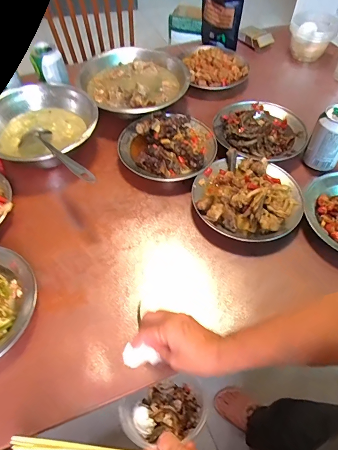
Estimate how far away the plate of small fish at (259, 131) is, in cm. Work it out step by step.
Edge pixels: (213, 118), (307, 141)
Physical span ≈ 20.1 cm
Apparent span = sqrt((307 - 213)^2 + (141 - 118)^2) = 97 px
Focal length ≈ 340 px
Distance = focal length * physical span / apparent span = 340 * 20.1 / 97 = 70.5 cm
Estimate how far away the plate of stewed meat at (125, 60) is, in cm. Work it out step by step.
Edge pixels: (77, 80), (190, 80)
Physical span ≈ 25.2 cm
Apparent span = 190 - 77 = 113 px
Distance = focal length * physical span / apparent span = 340 * 25.2 / 113 = 75.8 cm
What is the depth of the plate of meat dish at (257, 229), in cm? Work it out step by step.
Edge pixels: (191, 201), (303, 202)
Physical span ≈ 19.6 cm
Apparent span = sqrt((303 - 191)^2 + (202 - 201)^2) = 112 px
Distance = focal length * physical span / apparent span = 340 * 19.6 / 112 = 59.5 cm
